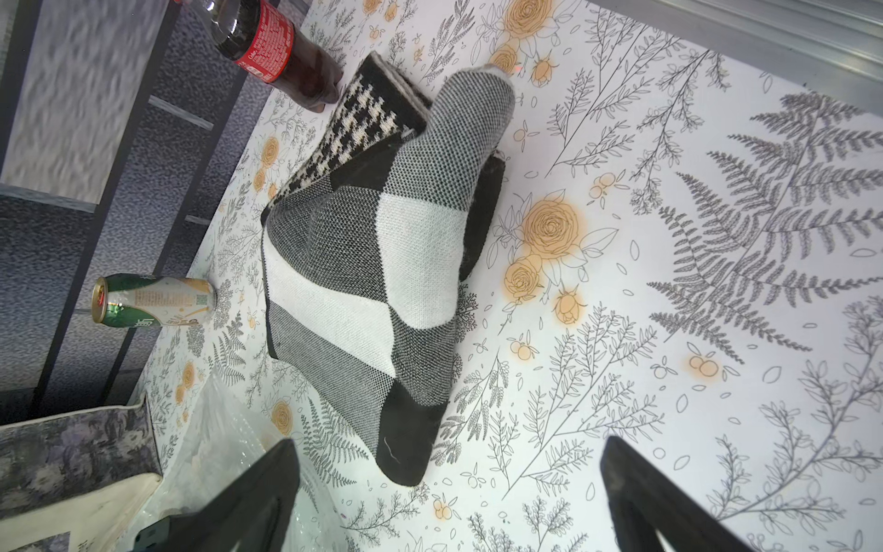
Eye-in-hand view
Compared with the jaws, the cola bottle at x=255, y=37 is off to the left.
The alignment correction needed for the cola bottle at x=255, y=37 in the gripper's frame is 0.18m to the left and 0.15m up.
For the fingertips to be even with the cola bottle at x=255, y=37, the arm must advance 0.29m.
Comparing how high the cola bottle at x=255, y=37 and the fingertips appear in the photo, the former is higher.
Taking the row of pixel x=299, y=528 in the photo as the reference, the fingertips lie above it.
